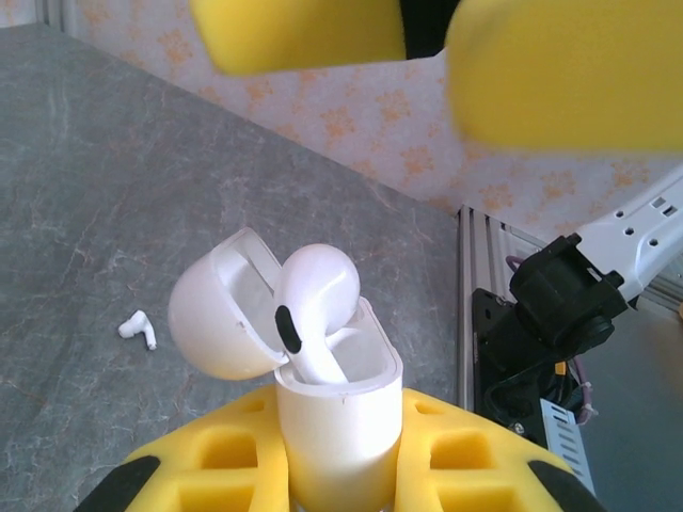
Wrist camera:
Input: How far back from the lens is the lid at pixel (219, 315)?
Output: about 5.8 cm
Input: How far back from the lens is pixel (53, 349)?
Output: about 29.3 cm
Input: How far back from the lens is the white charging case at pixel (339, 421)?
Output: about 6.1 cm
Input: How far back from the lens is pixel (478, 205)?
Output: about 69.2 cm
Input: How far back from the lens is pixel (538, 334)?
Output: about 39.2 cm
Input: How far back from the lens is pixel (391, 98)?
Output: about 62.8 cm
